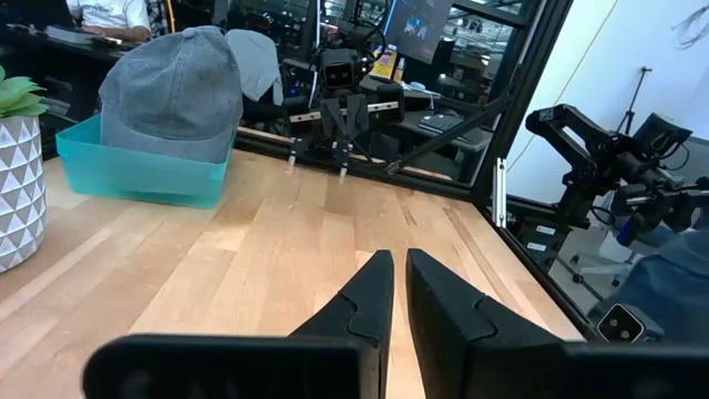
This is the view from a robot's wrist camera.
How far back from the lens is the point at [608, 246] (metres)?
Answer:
Approximately 3.188 metres.
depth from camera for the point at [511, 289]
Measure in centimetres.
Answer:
Approximately 49.3 centimetres.
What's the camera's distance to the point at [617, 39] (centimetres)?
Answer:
Approximately 300.0 centimetres.
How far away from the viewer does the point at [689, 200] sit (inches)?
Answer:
Approximately 24.7 inches.
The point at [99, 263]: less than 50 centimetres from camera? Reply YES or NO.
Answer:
YES.
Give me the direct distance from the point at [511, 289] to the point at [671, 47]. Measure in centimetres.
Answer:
Approximately 374.7 centimetres.
